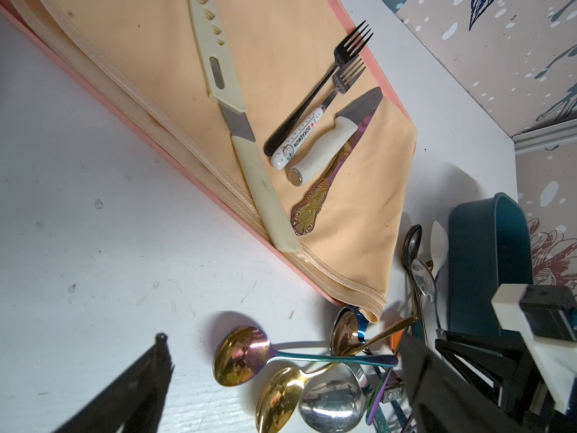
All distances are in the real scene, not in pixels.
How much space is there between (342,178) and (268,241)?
0.116m

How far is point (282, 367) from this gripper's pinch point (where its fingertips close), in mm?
140

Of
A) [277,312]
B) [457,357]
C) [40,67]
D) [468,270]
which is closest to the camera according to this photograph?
[40,67]

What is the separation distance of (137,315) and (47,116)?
12.6cm

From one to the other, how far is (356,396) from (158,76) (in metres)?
0.311

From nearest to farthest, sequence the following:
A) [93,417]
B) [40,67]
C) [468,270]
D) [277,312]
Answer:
[93,417] < [40,67] < [277,312] < [468,270]

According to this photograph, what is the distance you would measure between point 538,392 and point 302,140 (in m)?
0.292

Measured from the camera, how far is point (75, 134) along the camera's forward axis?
5.84 inches

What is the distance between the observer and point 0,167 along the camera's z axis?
12.9cm

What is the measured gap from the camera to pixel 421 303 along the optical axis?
32.8 cm

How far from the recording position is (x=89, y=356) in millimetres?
144

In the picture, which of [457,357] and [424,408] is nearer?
[424,408]

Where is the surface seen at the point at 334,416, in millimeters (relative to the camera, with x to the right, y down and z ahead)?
(42, 171, 226)

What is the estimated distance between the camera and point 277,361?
213 millimetres

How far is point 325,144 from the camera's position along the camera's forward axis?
0.789 feet

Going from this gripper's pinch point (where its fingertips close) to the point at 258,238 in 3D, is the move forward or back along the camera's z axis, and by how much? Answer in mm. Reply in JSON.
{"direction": "forward", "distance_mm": 103}

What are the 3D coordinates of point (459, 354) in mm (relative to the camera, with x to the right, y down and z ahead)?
(187, 142, 271)

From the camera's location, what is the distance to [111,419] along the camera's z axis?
6.7 cm

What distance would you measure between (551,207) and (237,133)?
851 millimetres

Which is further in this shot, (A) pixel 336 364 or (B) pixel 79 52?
(A) pixel 336 364

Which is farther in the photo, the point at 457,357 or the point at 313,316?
the point at 457,357

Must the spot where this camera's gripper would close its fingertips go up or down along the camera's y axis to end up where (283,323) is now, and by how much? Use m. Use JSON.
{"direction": "down", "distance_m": 0.040}

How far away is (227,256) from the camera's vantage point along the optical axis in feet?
0.641

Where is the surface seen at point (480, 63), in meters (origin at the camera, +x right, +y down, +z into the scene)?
(0.398, -0.297, 0.501)

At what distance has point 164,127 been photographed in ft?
0.562

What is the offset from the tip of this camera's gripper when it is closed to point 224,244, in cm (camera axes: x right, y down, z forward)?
(-5.1, -2.8, 9.9)

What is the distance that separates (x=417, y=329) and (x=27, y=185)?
38.7 centimetres
